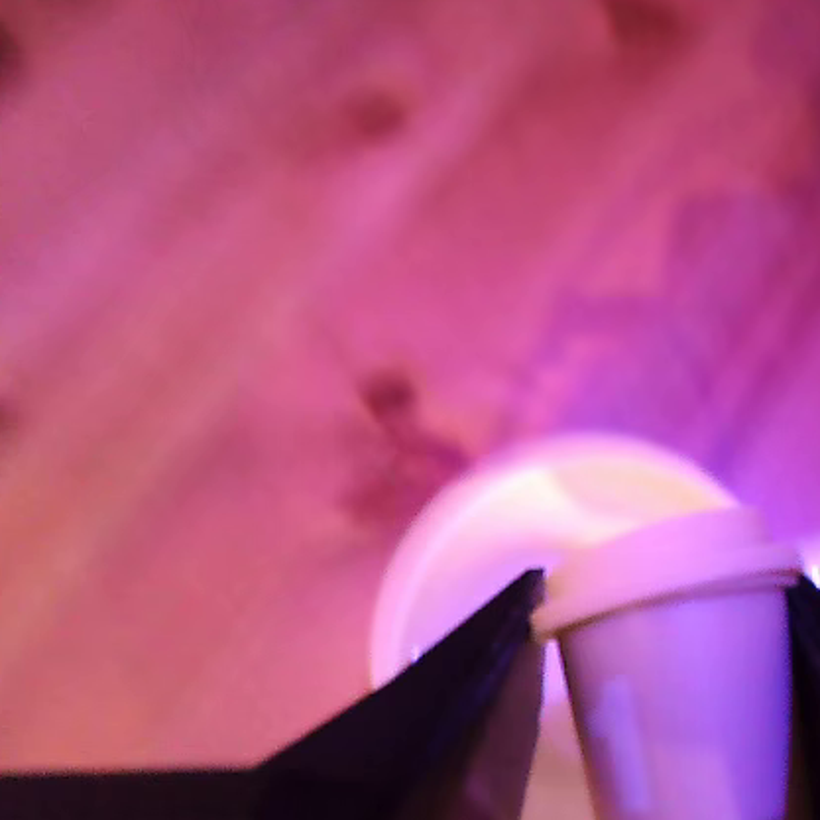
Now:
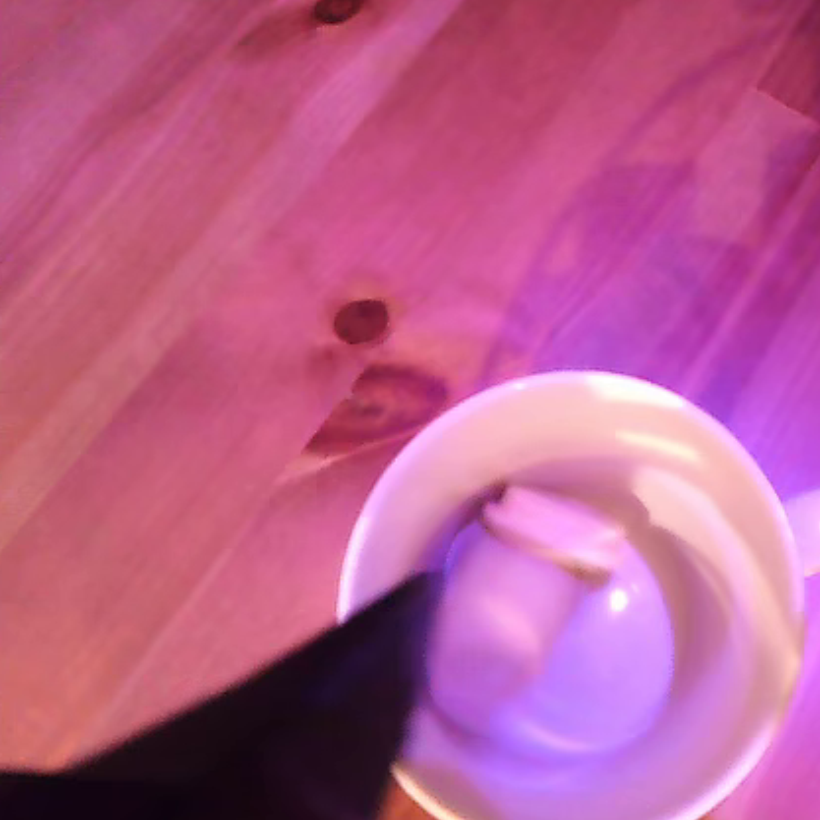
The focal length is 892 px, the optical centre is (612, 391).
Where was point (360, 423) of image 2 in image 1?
[383, 485]
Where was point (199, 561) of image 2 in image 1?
[237, 617]
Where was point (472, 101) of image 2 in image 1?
[487, 196]
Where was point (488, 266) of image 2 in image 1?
[502, 343]
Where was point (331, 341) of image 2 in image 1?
[359, 413]
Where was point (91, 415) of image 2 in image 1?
[142, 485]
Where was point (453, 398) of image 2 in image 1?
[470, 463]
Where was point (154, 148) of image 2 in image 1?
[202, 245]
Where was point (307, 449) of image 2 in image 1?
[335, 511]
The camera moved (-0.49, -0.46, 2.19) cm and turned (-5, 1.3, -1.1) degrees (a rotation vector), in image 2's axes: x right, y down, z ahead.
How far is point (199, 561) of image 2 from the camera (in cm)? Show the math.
Same point in image 1: (237, 617)
Lens distortion: small
Without the rotation = (237, 617) rotated by (5, -1.3, 1.1) degrees = (216, 530)
Shift in y = 530 - 561 = -31 px
Pixels from centre = 530 - 391 = 139 px
Depth = (focal length * move down - pixels from centre * move ahead) / shift = (892 * (-0.46) - 139 * 2.19) / (-31) = (-410.32 - 304.41) / (-31) = -714.73 / (-31) = 23.1 cm
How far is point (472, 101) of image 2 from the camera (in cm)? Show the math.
Same point in image 1: (487, 196)
Lens distortion: small
Without the rotation = (487, 196) rotated by (5, -1.3, 1.1) degrees = (468, 109)
Shift in y = 109 - 101 = 8 px, too small to triangulate
Estimated depth: about 27.7 cm
